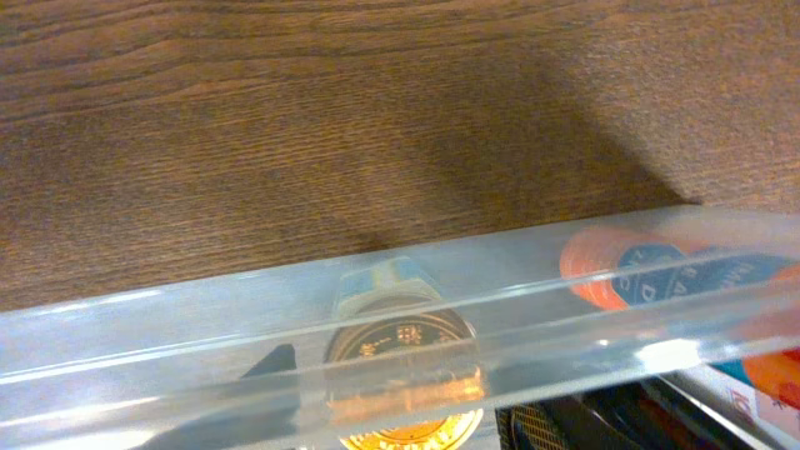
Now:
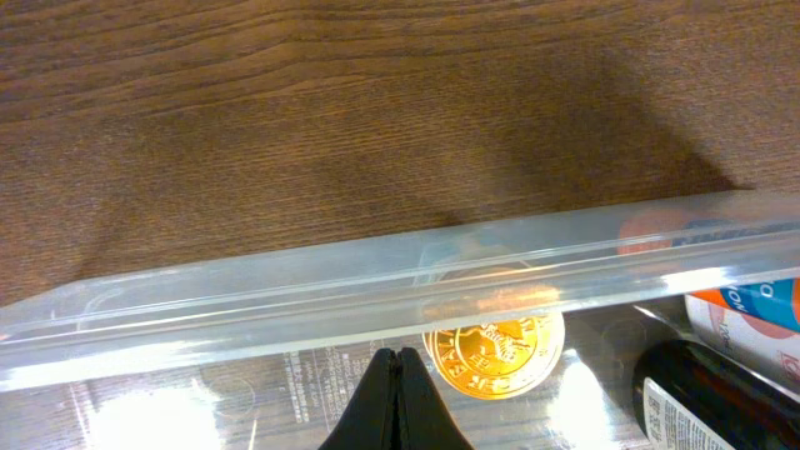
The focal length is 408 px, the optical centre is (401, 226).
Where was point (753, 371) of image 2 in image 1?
[702, 405]
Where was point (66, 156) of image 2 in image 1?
out of view
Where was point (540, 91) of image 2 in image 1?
[471, 97]
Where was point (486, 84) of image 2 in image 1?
[410, 89]
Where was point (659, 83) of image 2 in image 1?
[600, 88]
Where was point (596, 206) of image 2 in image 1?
[537, 224]
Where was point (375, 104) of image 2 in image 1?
[282, 112]
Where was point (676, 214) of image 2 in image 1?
[622, 232]
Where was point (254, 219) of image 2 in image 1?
[142, 247]
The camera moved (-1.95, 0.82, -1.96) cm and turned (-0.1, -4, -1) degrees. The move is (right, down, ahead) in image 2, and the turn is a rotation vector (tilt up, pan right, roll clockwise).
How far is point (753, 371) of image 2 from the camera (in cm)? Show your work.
Same point in image 1: (702, 405)
Lens distortion: small
Corrected for the turn = (702, 405) rotated by (0.1, 4, 1) degrees = (745, 420)
Shift in y = 420 - 371 = 49 px
Pixels from centre = 420 - 226 = 194 px
Depth = (focal length * move down - pixels from centre * move ahead) / shift = (408 * 0.82 - 194 * (-1.96)) / 49 = (334.56 - (-380.24)) / 49 = 714.8 / 49 = 14.6 cm
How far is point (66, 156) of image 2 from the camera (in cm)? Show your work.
Same point in image 1: out of view, so can't triangulate
Depth by eye ≈ 15.5 cm
